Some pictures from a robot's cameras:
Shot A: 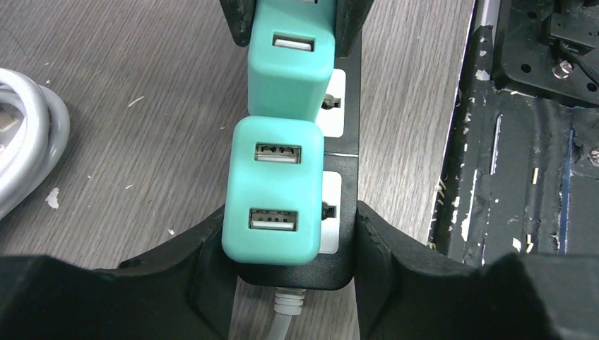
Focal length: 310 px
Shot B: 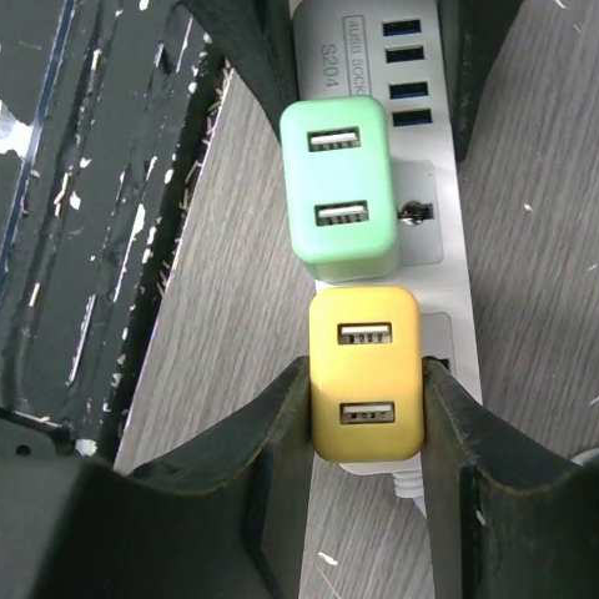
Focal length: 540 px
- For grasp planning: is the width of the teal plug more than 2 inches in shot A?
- no
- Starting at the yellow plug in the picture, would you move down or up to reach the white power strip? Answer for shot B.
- up
